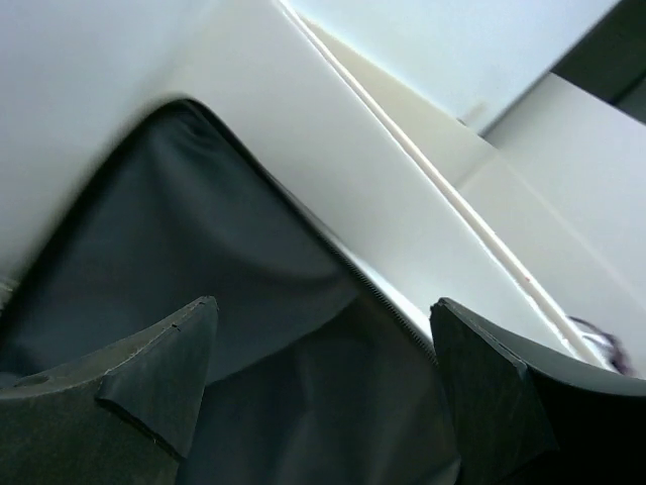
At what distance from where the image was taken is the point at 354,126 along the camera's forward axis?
387 mm

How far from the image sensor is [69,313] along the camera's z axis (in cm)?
40.0

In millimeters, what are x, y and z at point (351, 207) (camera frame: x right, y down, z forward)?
(21, -40, 397)

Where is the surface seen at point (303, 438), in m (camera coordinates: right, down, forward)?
(-0.022, 0.153, 0.317)

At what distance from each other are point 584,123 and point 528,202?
236 mm

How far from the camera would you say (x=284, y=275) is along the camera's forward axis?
0.978 feet

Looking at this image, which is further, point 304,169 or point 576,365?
point 304,169

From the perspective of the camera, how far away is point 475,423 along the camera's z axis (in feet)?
0.345

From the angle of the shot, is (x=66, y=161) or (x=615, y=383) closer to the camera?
(x=615, y=383)

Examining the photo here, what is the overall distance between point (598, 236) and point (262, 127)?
89.6 cm

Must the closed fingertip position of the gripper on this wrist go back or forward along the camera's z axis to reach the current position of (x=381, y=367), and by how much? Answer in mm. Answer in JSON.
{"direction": "forward", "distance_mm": 150}

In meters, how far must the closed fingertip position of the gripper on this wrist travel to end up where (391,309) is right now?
0.132

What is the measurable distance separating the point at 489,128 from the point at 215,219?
1.045 meters

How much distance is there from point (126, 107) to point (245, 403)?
0.429 metres

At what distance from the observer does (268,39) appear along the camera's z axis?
429 mm

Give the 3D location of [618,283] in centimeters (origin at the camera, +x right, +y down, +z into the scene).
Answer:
(67.0, 8.4, 91.5)

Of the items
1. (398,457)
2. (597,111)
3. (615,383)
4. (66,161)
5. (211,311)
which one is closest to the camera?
(615,383)

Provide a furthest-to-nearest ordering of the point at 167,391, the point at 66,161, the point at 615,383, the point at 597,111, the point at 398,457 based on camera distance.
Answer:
the point at 597,111
the point at 66,161
the point at 398,457
the point at 167,391
the point at 615,383

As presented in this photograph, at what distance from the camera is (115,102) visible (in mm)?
522

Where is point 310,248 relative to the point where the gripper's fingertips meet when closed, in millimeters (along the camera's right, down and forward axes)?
(-12, -21, 137)

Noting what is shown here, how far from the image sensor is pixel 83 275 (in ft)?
1.309

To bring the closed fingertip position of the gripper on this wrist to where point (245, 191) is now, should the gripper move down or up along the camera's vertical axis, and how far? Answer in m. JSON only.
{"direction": "up", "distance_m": 0.068}

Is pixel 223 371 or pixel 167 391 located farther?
pixel 223 371

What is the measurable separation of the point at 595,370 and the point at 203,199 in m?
0.324

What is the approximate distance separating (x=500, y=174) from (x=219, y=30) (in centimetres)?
92.4

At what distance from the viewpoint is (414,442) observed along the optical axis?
0.927 ft

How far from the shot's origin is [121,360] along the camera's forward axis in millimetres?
87
